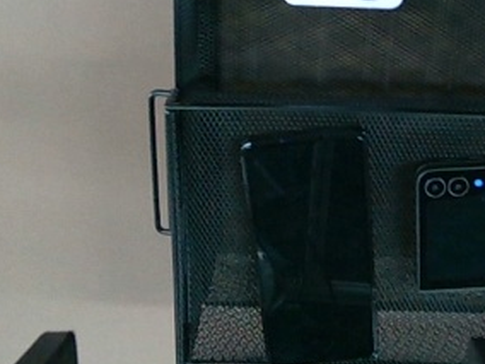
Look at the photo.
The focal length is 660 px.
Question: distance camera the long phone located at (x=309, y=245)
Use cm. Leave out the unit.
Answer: 39.0

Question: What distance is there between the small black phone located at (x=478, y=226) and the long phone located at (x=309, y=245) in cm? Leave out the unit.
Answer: 9.9

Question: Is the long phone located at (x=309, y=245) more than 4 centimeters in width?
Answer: Yes.

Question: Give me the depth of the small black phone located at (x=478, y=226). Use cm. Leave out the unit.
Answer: 38.5

